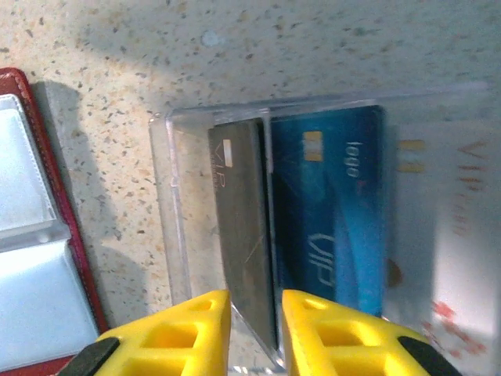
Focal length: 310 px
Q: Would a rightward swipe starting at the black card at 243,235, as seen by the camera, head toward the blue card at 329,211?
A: Yes
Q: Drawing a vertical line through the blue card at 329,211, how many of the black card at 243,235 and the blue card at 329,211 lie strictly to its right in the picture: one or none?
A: None
